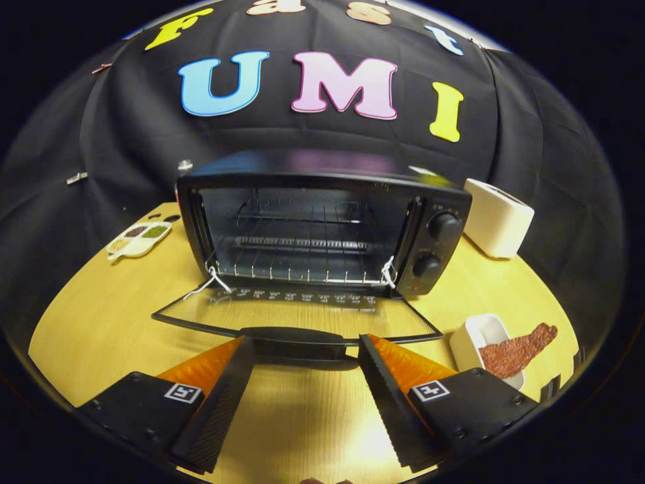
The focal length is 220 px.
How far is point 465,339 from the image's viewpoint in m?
0.196

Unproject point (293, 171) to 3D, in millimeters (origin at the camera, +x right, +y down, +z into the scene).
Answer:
(-26, -77, 198)

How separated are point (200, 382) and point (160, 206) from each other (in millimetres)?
780

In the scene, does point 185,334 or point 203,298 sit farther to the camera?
point 203,298

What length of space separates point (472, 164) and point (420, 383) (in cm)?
103.3

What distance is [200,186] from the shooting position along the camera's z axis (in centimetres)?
19.5

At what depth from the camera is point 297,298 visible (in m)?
0.289

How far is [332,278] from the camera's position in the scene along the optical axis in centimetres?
29.4

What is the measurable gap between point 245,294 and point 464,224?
0.304 m

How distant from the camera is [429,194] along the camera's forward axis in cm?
20.5

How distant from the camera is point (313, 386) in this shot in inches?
7.04

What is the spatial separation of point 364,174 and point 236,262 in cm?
22.8

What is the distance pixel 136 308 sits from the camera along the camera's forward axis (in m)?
0.233

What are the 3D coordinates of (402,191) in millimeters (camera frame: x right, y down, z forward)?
(79, -57, 203)

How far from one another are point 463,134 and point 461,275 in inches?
28.95

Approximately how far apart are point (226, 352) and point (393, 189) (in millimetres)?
208

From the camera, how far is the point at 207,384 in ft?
0.229

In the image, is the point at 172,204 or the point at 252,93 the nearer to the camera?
the point at 252,93

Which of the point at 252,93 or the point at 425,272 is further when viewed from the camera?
the point at 252,93

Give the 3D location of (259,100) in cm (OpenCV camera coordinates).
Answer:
(-18.9, -52.4, 54.2)

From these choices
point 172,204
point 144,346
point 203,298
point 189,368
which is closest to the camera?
point 189,368

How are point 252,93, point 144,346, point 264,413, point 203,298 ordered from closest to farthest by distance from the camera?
point 264,413, point 144,346, point 203,298, point 252,93

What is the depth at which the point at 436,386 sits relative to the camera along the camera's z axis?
0.063 metres
